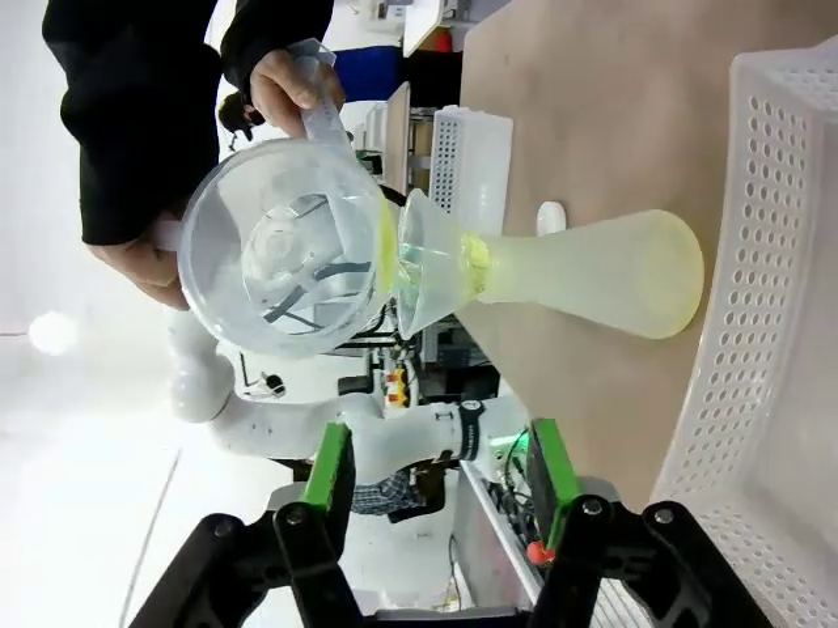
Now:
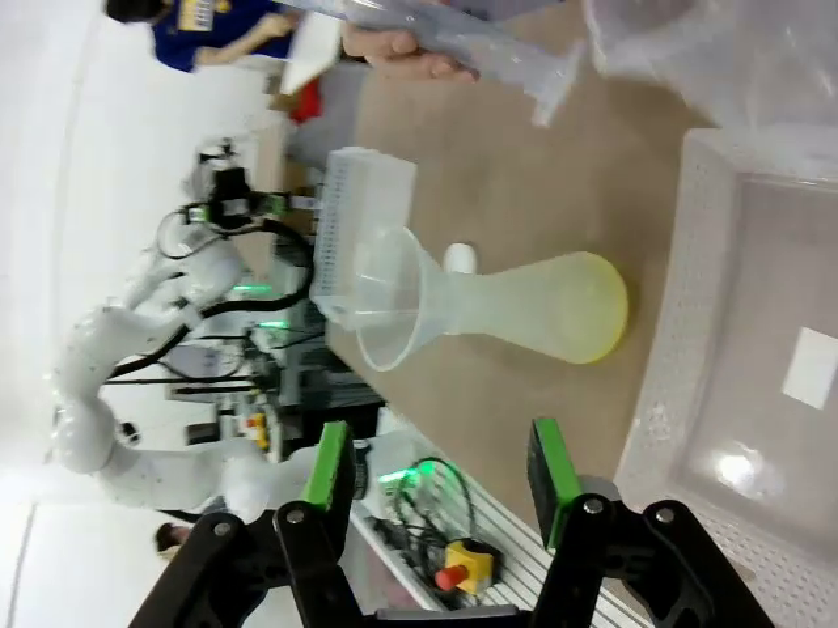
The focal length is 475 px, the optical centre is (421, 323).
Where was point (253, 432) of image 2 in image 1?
[393, 386]
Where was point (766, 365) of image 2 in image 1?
out of view
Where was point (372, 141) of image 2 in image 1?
[474, 99]
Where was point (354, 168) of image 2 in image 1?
[456, 127]
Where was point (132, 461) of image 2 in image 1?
[246, 412]
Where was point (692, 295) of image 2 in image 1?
[757, 262]
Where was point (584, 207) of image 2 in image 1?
[662, 158]
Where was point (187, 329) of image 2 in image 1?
[304, 290]
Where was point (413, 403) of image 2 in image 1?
[513, 368]
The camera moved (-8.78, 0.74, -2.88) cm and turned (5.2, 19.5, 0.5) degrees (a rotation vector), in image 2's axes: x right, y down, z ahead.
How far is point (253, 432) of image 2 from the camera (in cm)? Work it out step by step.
Match in image 1: (393, 386)
Lens distortion: too large to triangulate
Depth by eye ≈ 197.7 cm
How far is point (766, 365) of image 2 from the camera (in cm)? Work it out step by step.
Match in image 1: out of view, so can't triangulate
Depth by eye ≈ 28.6 cm
